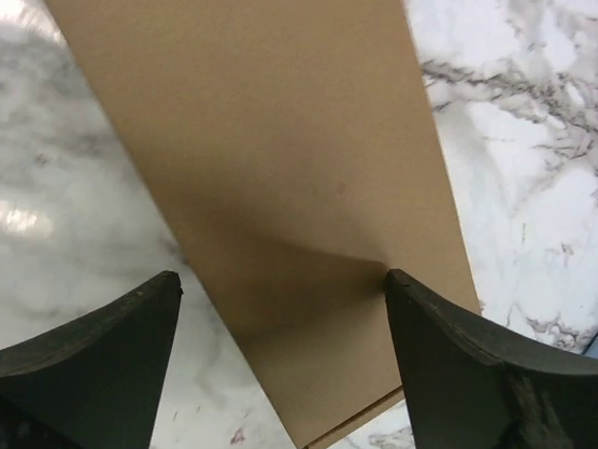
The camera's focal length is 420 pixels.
depth of the surface at column 265, row 319 ... 140 millimetres
the surface at column 94, row 321 → the surface at column 27, row 13 length ... 108 millimetres
the surface at column 27, row 13 z distance from camera ... 136 millimetres
farther one between the surface at column 94, row 321 and the surface at column 207, row 185 ... the surface at column 207, row 185
Distance (the surface at column 417, row 160, the surface at column 18, row 347) ... 121 millimetres
distance from camera to the surface at column 417, row 160 ... 142 millimetres
the surface at column 18, row 347 range from camera ... 83 millimetres
d(the surface at column 219, row 192, the surface at column 265, row 319) ... 46 millimetres
